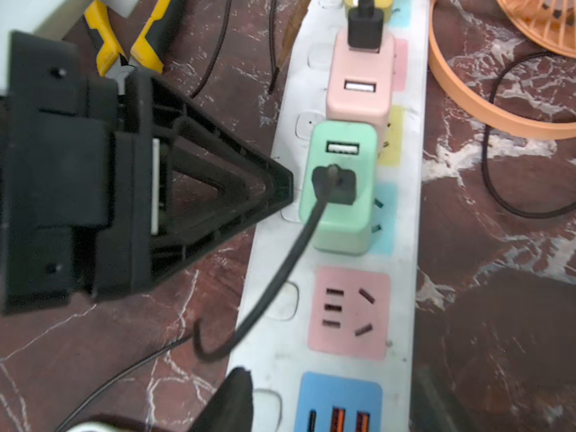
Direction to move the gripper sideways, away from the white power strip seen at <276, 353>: right.
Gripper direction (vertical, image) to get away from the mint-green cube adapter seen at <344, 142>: down.
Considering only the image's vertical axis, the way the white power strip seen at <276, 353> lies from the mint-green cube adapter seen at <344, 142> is down.
